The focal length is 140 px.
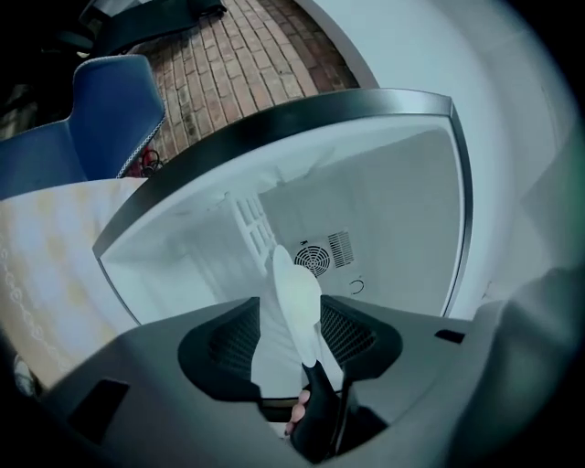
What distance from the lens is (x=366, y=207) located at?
27.6cm

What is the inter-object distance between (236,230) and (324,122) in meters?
0.275

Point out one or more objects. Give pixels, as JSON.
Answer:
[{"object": "white plate", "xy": [294, 293]}]

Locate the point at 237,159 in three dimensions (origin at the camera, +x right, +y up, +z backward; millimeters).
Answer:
(-30, 40, -68)

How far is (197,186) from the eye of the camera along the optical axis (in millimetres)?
73

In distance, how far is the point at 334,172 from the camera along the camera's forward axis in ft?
0.842

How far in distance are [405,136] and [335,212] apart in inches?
8.03

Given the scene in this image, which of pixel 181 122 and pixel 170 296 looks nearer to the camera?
pixel 170 296

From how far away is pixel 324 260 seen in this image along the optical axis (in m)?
0.305

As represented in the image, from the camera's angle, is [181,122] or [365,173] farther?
[181,122]

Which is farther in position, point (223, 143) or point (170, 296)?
point (170, 296)

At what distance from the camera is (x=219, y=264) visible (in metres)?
0.306

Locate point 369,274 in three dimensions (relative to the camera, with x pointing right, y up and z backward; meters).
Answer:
(0.201, -0.111, -0.320)

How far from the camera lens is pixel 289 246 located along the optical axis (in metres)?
0.297

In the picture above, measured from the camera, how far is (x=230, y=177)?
7.8 cm

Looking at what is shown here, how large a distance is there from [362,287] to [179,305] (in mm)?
416

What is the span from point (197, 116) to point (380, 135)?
63.8cm

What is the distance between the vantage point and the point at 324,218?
284mm
